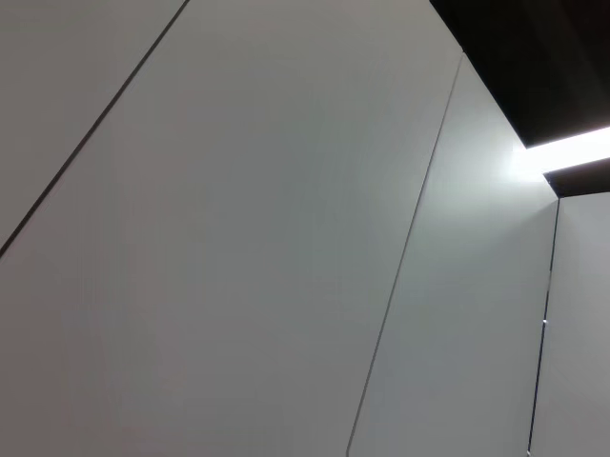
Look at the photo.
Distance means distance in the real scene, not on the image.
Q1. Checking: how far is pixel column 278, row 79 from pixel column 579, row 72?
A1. 251.0 cm

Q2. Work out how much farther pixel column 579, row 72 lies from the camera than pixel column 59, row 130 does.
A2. 224.2 cm

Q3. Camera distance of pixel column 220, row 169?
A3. 56.3 cm

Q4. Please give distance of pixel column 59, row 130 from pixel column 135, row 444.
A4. 25.6 cm

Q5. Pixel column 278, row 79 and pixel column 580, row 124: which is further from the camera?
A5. Pixel column 580, row 124

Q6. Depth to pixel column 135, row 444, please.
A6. 46.3 cm

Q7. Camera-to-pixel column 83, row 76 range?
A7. 48.4 cm

